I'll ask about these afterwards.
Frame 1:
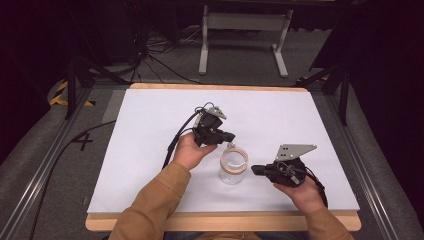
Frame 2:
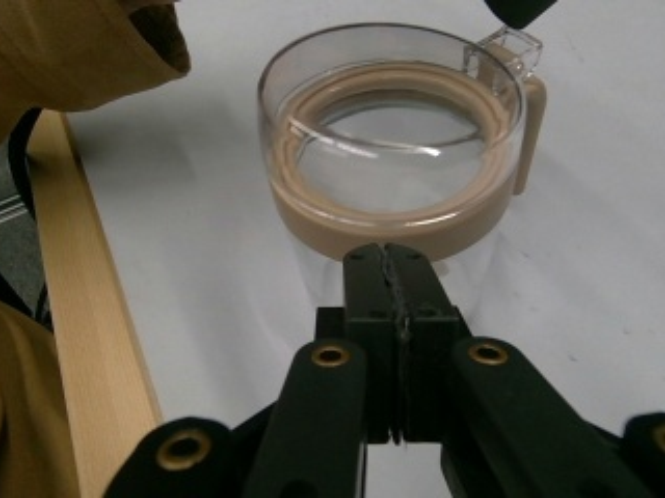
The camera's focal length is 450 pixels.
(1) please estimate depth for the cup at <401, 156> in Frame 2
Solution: 5.1 inches
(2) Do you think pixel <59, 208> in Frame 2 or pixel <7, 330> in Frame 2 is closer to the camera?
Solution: pixel <7, 330> in Frame 2
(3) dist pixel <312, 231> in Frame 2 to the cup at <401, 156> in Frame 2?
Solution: 1.3 inches
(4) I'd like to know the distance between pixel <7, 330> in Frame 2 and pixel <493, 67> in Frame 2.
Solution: 10.5 inches
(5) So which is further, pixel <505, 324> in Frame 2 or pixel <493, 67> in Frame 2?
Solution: pixel <505, 324> in Frame 2
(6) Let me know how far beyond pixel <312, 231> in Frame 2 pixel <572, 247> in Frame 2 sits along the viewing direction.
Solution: 3.2 inches
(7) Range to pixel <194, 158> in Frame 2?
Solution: 11.2 inches
